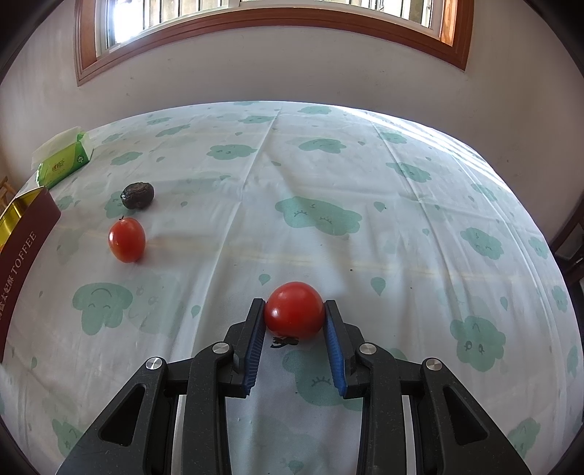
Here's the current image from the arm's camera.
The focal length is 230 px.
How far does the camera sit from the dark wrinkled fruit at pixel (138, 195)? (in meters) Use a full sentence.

Along the camera's viewing axis, the dark wrinkled fruit at pixel (138, 195) is 0.172 m out.

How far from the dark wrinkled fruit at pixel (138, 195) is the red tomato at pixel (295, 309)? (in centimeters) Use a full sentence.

The segment joining the red tomato at pixel (295, 309) and the dark wrinkled fruit at pixel (138, 195) has a length of 17.9 cm.

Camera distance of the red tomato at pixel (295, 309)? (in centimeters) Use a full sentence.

The z-distance from the camera to the red tomato at pixel (295, 309) is 10.2 cm.

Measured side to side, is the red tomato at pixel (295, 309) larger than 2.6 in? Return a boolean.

false

